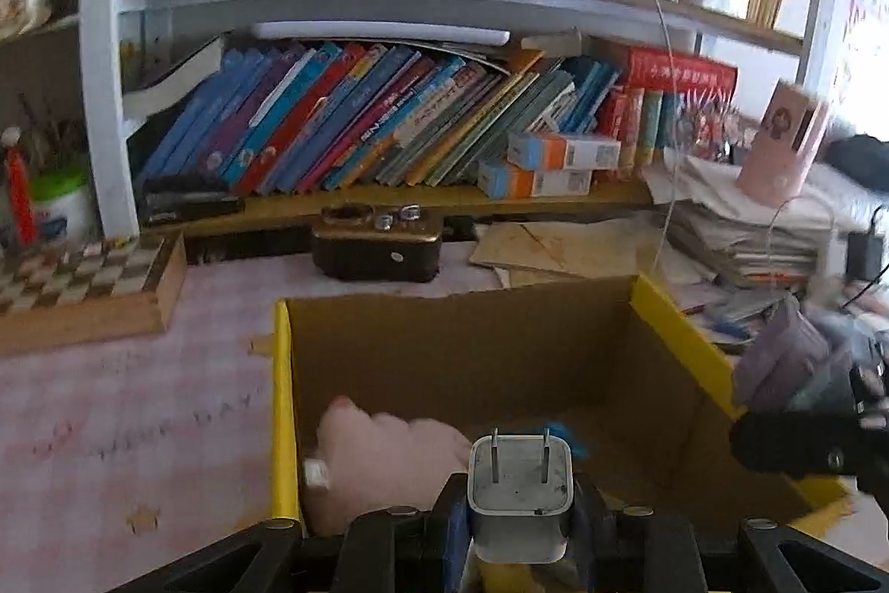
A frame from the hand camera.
After turning this image a quarter turn counterclockwise, is the white plug adapter @ (521, 500) below or above the pink plush toy @ (386, 453)?
a. above
b. below
-> a.
Suppose a laser rangefinder on the camera measures both. Which reflection returns sooner, the pink plush toy @ (386, 453) or the white plug adapter @ (521, 500)?
a. the pink plush toy
b. the white plug adapter
-> b.
Sweeping a sheet leftward across the whole view, which ends up covered first: the white plug adapter @ (521, 500) or the pink plush toy @ (386, 453)?
a. the white plug adapter
b. the pink plush toy
-> a.
